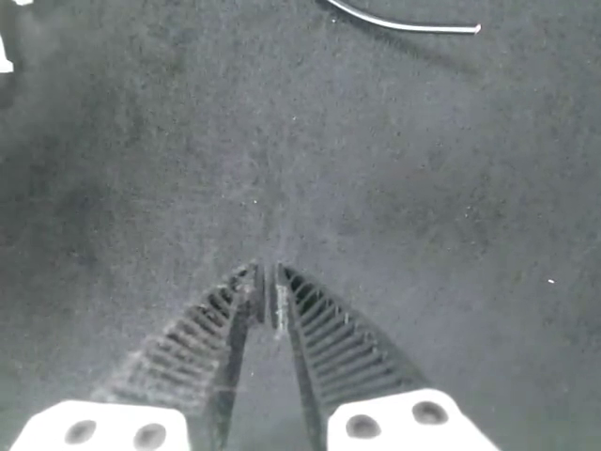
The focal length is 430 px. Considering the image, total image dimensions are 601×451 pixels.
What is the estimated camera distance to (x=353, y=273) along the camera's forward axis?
19.4 centimetres

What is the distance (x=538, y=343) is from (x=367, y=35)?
162 millimetres

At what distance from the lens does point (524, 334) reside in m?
0.20

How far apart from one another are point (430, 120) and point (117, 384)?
15.7cm

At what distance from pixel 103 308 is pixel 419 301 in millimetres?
144

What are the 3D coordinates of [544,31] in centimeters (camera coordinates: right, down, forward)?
(10.6, -8.0, 18.1)

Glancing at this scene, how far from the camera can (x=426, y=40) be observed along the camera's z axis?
180 millimetres

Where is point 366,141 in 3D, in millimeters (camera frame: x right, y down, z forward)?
(31, -34, 186)

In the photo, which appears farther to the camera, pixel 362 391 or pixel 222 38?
pixel 222 38

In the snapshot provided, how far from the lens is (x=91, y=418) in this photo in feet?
0.24

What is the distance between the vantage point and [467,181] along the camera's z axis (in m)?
0.19

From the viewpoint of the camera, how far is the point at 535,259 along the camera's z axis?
0.20 m

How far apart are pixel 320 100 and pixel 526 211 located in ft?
0.34

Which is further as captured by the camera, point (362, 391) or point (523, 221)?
point (523, 221)

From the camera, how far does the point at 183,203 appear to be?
18.7 centimetres

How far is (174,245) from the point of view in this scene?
0.19 m

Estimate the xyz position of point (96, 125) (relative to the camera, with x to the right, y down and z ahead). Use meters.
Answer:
(-0.084, -0.040, 0.181)

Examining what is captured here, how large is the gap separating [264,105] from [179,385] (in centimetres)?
12.7

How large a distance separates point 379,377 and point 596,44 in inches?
7.21

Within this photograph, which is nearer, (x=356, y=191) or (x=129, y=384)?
(x=129, y=384)

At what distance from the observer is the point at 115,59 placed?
0.18m
